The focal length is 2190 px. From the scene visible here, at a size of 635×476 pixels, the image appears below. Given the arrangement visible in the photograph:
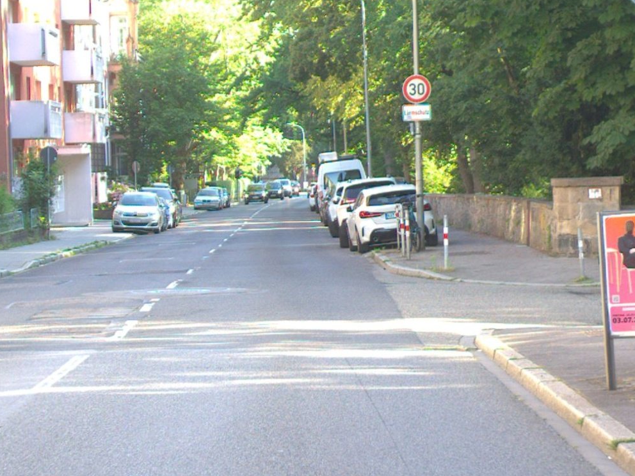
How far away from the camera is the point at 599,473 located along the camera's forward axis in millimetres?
12014

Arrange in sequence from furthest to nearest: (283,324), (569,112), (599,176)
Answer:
(599,176), (569,112), (283,324)

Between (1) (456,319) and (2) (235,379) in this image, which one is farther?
(1) (456,319)

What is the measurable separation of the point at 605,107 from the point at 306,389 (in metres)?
33.9

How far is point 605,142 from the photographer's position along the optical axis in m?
49.0

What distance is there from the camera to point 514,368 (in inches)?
754

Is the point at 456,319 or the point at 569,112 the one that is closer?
the point at 456,319

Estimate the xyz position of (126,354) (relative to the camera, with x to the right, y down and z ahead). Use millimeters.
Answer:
(-1743, 1057, 20020)

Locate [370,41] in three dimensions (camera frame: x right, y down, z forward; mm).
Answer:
(1919, -7017, 78788)

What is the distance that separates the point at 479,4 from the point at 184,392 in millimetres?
36963

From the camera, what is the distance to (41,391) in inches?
648

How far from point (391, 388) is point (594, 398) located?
2.21 m

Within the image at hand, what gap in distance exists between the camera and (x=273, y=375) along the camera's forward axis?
1800 cm

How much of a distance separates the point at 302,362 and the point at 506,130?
4583cm

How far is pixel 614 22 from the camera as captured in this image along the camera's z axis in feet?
143

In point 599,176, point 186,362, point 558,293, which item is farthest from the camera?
point 599,176

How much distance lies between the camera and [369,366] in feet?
62.9

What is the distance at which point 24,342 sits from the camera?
73.8 ft

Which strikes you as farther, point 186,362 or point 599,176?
point 599,176

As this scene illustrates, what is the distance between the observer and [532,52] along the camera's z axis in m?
52.2

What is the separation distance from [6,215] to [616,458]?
45154mm

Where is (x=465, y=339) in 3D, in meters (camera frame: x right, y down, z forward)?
(1.53, 1.05, 22.88)

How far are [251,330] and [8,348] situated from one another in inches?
140
